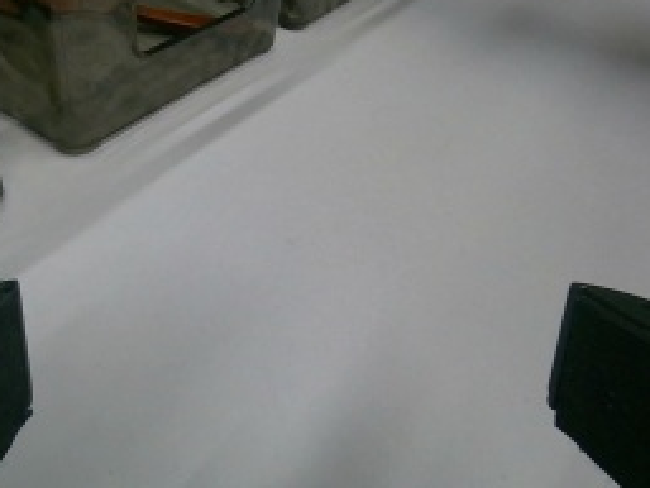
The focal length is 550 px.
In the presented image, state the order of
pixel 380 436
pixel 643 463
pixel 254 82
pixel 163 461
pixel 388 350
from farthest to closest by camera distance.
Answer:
pixel 254 82
pixel 388 350
pixel 380 436
pixel 163 461
pixel 643 463

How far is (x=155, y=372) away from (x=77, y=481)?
0.037 metres

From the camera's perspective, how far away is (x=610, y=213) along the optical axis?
0.884ft

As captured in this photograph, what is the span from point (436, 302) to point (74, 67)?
15.6 cm

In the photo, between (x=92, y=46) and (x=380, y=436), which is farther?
(x=92, y=46)

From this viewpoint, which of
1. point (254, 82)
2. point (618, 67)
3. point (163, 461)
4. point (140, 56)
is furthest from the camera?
point (618, 67)

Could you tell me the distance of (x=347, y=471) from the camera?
0.494ft

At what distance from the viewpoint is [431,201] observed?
0.806 feet

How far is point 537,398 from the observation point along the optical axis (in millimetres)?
185

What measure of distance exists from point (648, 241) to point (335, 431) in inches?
7.01

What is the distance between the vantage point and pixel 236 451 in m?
0.146

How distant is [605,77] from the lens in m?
0.374

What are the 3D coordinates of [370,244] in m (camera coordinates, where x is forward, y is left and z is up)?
(0.218, -0.017, 0.000)

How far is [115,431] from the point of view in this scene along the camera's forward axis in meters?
0.140

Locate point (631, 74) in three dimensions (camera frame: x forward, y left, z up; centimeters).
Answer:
(38.5, -19.1, 10.7)

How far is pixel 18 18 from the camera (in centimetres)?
17.9

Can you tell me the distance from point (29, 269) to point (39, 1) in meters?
0.088

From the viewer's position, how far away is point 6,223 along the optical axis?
0.589ft

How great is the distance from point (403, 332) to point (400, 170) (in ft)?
0.299

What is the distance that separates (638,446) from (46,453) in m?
0.128

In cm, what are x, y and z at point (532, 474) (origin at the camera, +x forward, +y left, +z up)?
(16.5, -5.9, -6.6)

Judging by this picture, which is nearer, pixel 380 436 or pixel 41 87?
pixel 380 436
